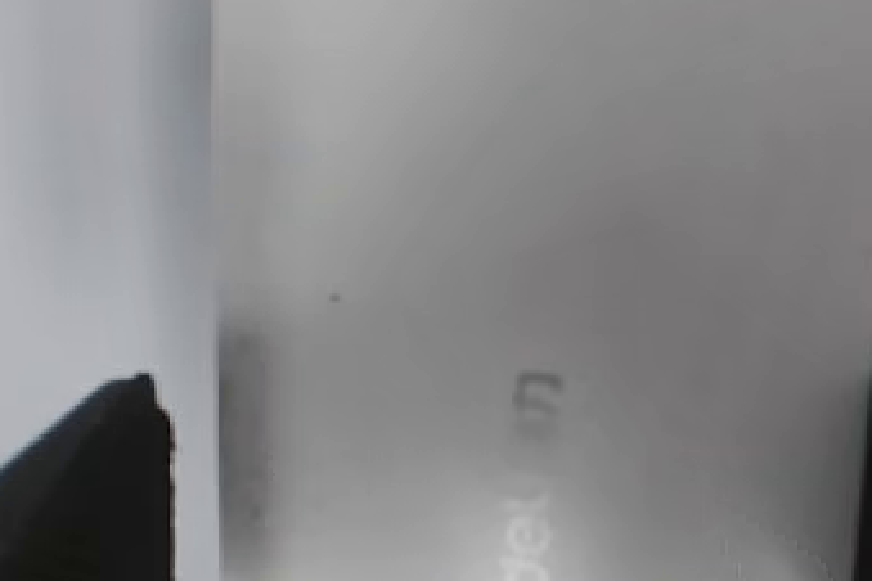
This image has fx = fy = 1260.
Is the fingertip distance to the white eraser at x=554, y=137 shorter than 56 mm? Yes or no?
yes
